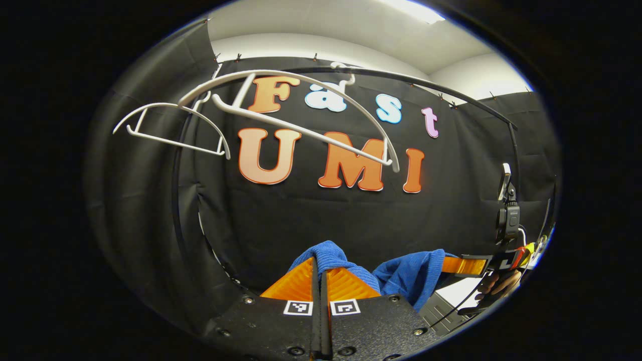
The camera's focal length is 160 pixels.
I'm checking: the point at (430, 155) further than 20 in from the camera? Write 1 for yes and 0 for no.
1
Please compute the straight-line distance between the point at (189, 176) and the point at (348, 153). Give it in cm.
85.5 cm
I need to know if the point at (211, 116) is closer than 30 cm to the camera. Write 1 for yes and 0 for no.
0
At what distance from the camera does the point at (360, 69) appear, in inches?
8.7 in
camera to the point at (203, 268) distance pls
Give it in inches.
23.8 in
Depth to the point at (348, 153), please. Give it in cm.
79.8 cm
